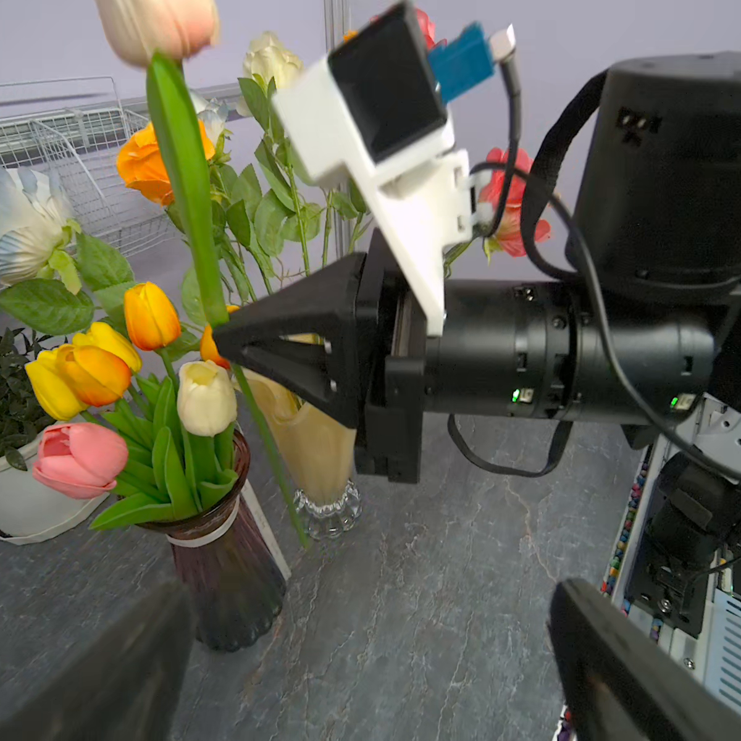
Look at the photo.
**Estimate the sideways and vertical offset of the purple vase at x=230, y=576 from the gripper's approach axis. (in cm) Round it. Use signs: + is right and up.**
(-12, -23)

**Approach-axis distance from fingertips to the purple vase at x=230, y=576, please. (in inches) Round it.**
7

